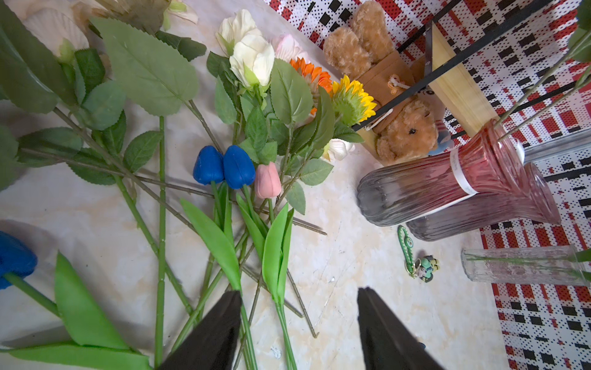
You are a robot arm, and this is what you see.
distance from camera to the stem at <158, 344> (centimetres)	18.3
the yellow sunflower at <354, 104>-the pink tulip at <267, 182> closer to camera	pink tulip
the blue tulip at <239, 167> width (centimetres)	3.2
